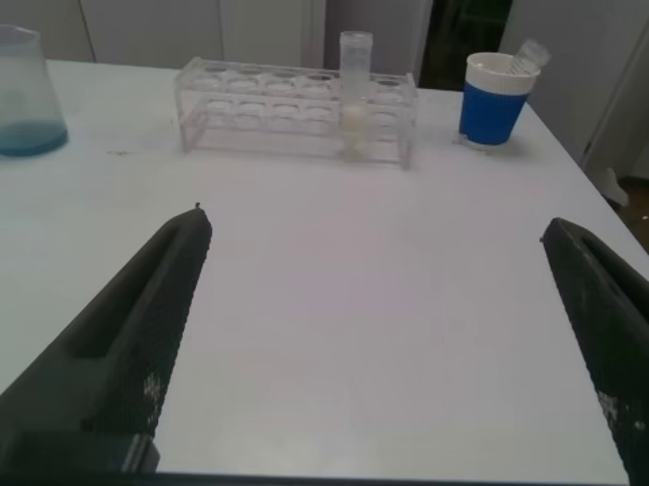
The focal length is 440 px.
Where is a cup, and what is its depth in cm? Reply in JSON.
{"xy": [495, 88], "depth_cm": 45.4}
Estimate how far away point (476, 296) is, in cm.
31.9
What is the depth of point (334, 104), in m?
0.443
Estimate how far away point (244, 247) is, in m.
0.344
